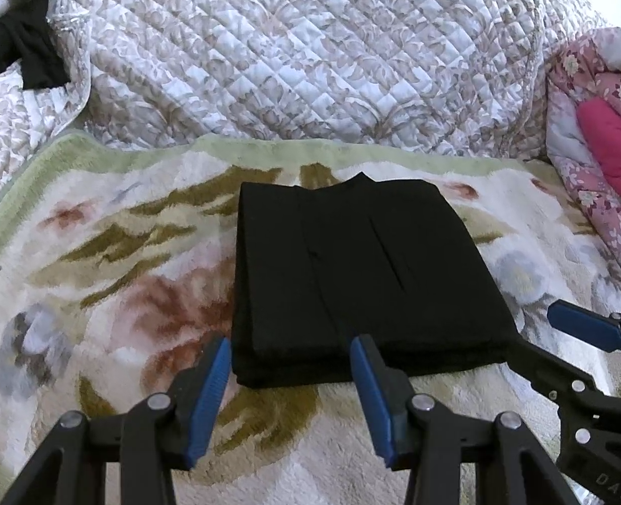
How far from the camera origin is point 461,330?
7.55 inches

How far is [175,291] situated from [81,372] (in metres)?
0.108

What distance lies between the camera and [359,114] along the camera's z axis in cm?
42.9

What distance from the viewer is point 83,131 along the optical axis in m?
0.343

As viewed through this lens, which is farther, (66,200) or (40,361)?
(66,200)

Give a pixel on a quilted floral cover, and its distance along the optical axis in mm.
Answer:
[303, 42], 378 mm

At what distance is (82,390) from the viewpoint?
5.84 inches

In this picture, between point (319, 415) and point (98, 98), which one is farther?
point (98, 98)

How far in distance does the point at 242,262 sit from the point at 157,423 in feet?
0.560

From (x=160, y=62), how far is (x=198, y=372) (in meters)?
0.443

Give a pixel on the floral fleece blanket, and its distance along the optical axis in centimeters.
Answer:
(102, 278), 21.6 centimeters

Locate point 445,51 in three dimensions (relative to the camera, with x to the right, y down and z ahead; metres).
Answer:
(0.214, -0.309, 0.371)

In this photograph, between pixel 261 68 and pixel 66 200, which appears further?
pixel 261 68

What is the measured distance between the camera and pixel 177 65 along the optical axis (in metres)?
0.357

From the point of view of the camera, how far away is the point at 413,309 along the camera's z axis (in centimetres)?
20.5

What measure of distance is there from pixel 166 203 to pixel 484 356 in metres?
0.315

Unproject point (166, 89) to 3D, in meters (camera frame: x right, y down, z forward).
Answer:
(-0.200, -0.234, 0.361)

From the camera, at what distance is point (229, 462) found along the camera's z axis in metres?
0.147

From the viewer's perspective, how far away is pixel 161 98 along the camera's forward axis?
369 mm

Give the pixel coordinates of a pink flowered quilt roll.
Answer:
(620, 162)

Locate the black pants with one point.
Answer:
(359, 278)
